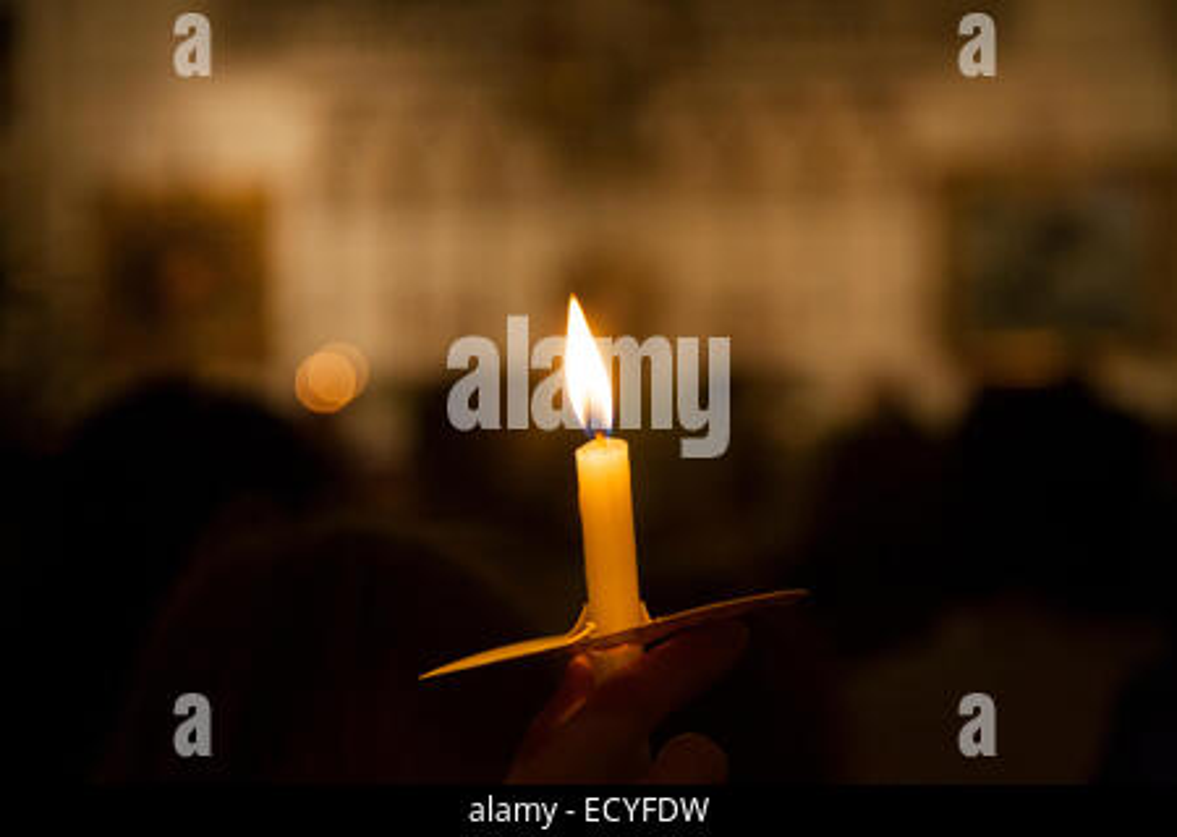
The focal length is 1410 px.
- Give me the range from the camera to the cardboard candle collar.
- 12.1 in
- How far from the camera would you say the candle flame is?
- 13.1 in
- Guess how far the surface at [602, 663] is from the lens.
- 13.0 in
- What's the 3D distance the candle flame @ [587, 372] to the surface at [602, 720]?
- 3.2 in
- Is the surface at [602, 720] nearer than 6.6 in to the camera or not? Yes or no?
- no
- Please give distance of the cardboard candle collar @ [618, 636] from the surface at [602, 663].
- 1.0 in
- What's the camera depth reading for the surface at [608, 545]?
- 12.5 in
